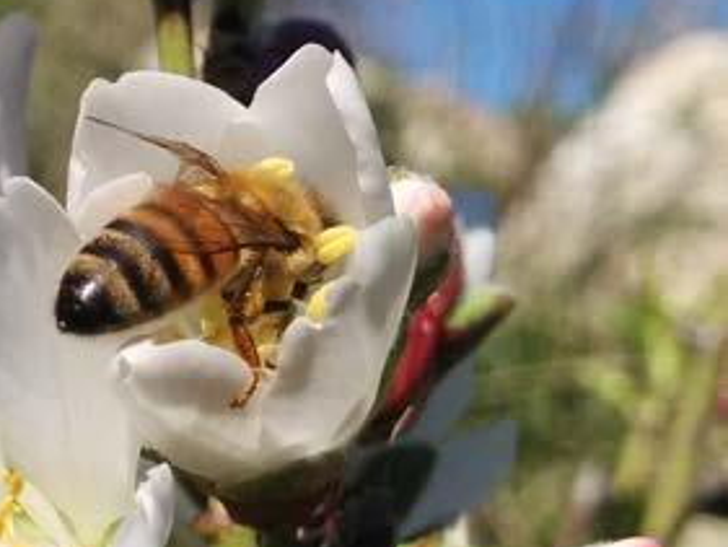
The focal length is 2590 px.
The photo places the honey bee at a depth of 5 inches.
